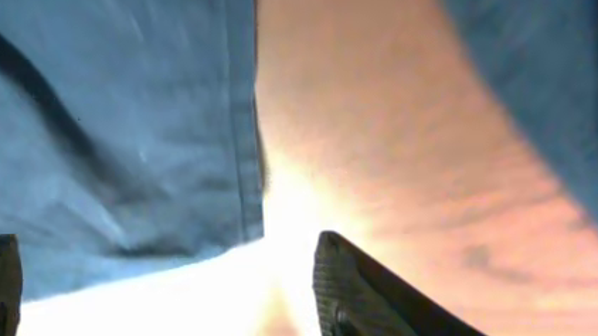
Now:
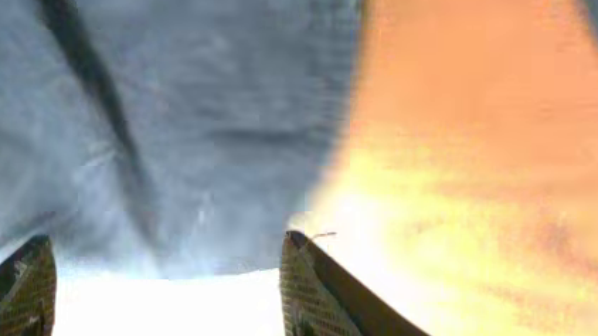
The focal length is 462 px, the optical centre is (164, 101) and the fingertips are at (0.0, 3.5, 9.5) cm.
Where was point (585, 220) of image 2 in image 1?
[506, 239]
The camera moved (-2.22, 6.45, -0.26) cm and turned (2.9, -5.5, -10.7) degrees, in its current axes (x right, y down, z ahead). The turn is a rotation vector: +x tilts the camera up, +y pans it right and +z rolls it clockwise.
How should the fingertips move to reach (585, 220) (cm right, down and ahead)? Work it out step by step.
In image 1: (506, 239)
Lens distortion: small
Corrected for the turn = (506, 239) rotated by (-2.9, 5.5, 10.7) degrees = (550, 349)
Parallax in y = 349 - 220 = 129 px
Pixels from centre = 349 - 101 = 248 px
Depth = (focal length · move down - pixels from centre · move ahead) / parallax = (462 · 6.45 - 248 · (-0.26)) / 129 = (2979.9 - (-64.48)) / 129 = 3044.38 / 129 = 23.6 cm
Right of the camera ≈ 21.8 cm
Down from the camera ≈ 6.2 cm
Offset = (right, down, depth) - fingertips = (21.8, 6.2, 23.6) - (0.0, 3.5, 9.5) = (21.8, 2.7, 14.1) cm
Between the fingers? no
